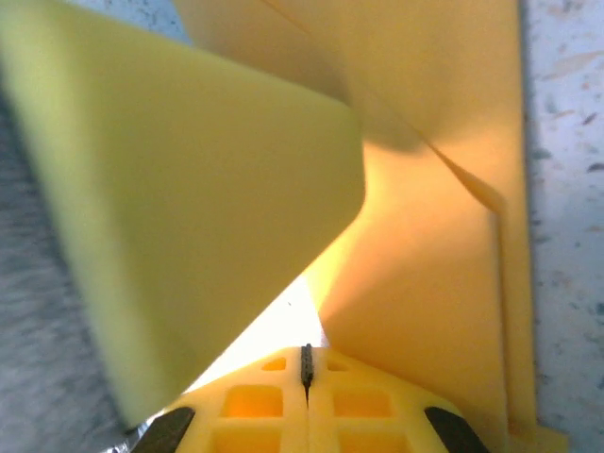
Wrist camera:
Q: From the camera, how far is the surface at 104,392, in mm?
A: 32 mm
Q: From the camera, how far is the surface at 378,162, in mm?
A: 66 mm
Q: From the camera, how far is the surface at 448,354, in mm?
A: 67 mm
